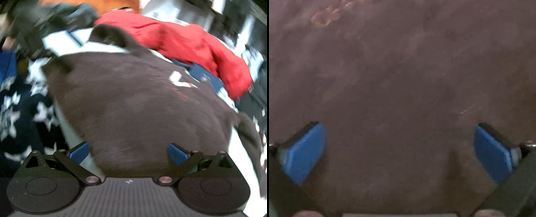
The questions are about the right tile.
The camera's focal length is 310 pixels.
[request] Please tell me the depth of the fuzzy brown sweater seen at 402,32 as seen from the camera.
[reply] 0.273 meters
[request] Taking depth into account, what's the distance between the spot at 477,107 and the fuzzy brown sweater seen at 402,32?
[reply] 0.104 meters
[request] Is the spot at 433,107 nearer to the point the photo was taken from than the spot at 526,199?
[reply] no
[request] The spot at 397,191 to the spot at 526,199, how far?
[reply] 0.127 meters
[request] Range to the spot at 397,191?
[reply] 0.188 meters
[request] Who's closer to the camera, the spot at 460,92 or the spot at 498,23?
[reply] the spot at 460,92
